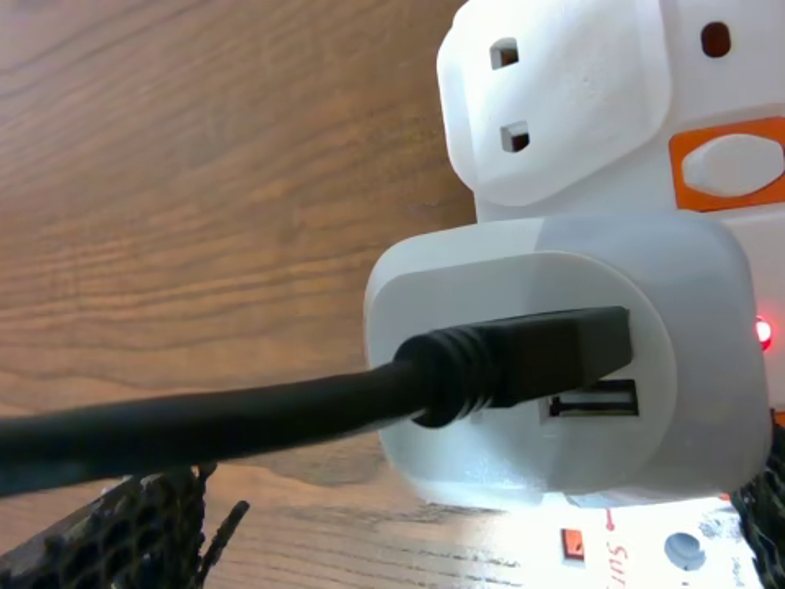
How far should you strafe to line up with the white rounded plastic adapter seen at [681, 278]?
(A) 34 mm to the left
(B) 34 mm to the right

(B) 34 mm to the right

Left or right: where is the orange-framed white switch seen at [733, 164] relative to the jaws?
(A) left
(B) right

(B) right

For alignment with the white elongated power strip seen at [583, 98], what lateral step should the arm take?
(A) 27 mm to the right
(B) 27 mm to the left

(A) 27 mm to the right

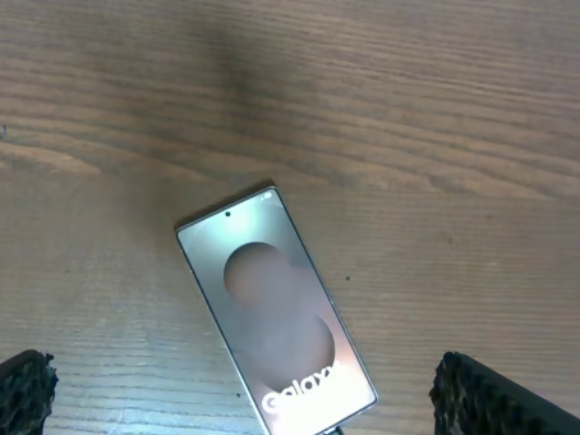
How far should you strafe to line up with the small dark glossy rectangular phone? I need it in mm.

17 mm to the right

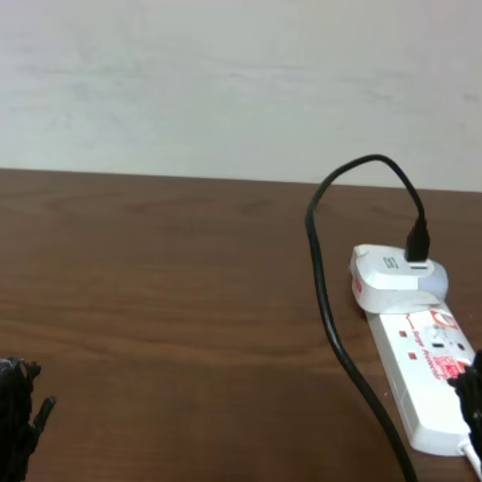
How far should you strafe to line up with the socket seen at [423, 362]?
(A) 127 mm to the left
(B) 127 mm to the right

(B) 127 mm to the right

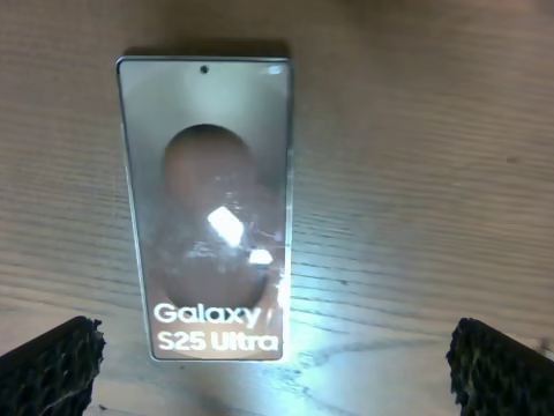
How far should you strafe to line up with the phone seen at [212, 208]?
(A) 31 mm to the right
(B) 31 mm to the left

(B) 31 mm to the left

